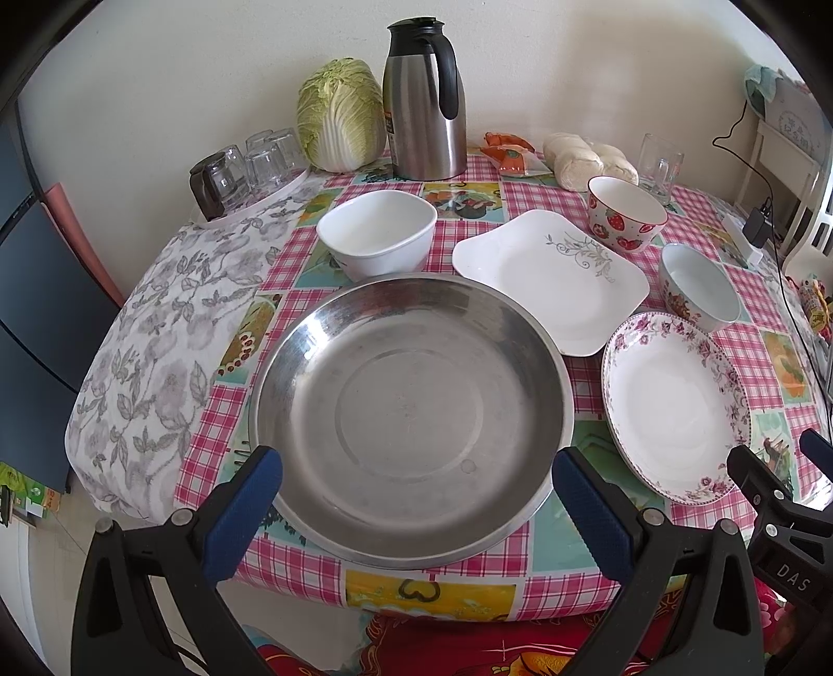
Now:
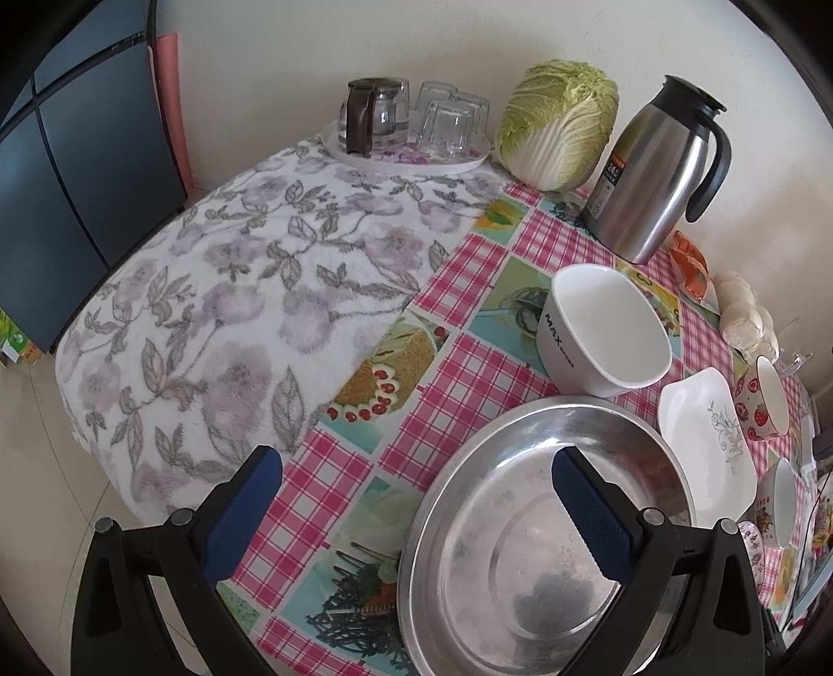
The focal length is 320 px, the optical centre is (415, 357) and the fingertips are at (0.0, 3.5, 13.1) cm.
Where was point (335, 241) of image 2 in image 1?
[210, 280]
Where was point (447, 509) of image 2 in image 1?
[283, 399]
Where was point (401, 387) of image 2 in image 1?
[256, 338]
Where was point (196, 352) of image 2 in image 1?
[146, 383]
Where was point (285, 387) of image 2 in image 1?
[194, 373]
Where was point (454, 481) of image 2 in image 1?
[273, 379]
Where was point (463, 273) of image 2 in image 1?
[290, 256]
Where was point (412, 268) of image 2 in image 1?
[256, 271]
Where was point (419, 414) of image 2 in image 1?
[268, 348]
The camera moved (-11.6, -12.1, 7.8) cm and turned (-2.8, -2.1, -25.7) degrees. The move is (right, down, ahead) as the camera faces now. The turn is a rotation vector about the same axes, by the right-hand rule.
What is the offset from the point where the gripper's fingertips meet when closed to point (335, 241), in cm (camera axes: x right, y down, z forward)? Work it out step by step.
Same point in image 1: (210, 280)
Lens distortion: too large to triangulate
Depth ≈ 29.4 cm
Right of the camera ≈ -7.9 cm
Down from the camera ≈ -11.5 cm
From the fingertips = (right, down, depth) − fingertips = (-7.9, -11.5, 29.4) − (0.0, 3.5, 13.1) = (-7.9, -15.0, 16.3) cm
Between the fingers? no
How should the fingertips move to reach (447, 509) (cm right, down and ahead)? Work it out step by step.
Same point in image 1: (283, 399)
Lens distortion: too large to triangulate
Depth ≈ 17.0 cm
Right of the camera ≈ 1.9 cm
Down from the camera ≈ 8.8 cm
From the fingertips = (right, down, depth) − fingertips = (1.9, 8.8, 17.0) − (0.0, 3.5, 13.1) = (1.9, 5.3, 3.9) cm
Between the fingers? no
